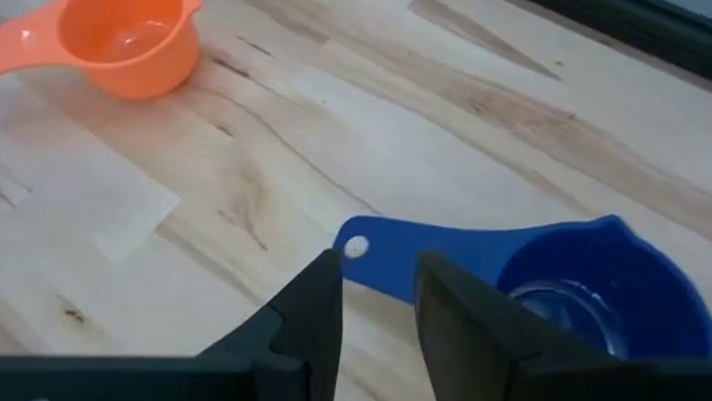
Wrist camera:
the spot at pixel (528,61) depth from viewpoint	0.248 metres
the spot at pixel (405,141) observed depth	0.230 metres
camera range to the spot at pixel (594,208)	0.210 metres
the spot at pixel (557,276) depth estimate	0.184 metres
